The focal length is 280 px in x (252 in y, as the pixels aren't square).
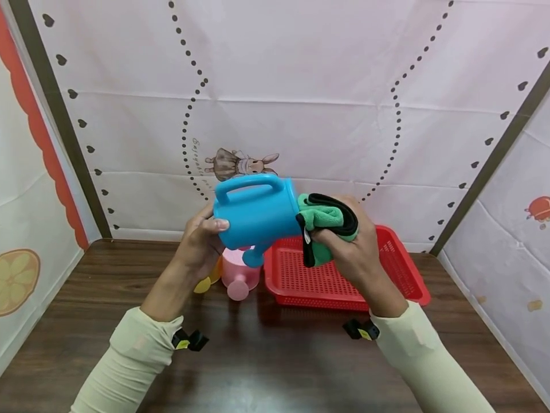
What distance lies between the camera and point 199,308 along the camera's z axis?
2.012 feet

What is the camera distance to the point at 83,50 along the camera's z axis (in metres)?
0.470

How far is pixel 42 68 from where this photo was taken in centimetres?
47.0

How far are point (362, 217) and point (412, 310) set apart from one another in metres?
0.150

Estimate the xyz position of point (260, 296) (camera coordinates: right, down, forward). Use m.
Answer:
(-0.035, 0.238, 0.664)

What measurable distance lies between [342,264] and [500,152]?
0.566 meters

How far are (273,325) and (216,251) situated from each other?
11.03 inches

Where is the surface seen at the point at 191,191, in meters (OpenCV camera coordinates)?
(-0.211, -0.041, 0.691)

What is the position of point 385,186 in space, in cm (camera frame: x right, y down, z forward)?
(27.4, -5.5, 71.8)

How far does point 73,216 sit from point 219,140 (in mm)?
418

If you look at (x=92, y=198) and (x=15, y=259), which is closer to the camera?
(x=15, y=259)

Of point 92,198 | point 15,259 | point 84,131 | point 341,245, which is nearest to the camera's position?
point 341,245

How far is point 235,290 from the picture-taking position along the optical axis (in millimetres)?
540

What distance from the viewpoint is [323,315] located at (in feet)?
2.103

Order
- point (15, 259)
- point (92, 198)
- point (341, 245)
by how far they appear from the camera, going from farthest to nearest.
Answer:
1. point (92, 198)
2. point (15, 259)
3. point (341, 245)

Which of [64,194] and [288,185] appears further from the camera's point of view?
[64,194]

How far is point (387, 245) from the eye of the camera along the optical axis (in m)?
0.753

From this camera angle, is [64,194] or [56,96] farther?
[64,194]

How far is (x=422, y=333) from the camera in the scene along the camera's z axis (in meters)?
0.362

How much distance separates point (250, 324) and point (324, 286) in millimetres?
209

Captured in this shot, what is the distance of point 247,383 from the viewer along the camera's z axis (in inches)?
19.90

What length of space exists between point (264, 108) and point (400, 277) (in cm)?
52.6

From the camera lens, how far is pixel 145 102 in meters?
0.533
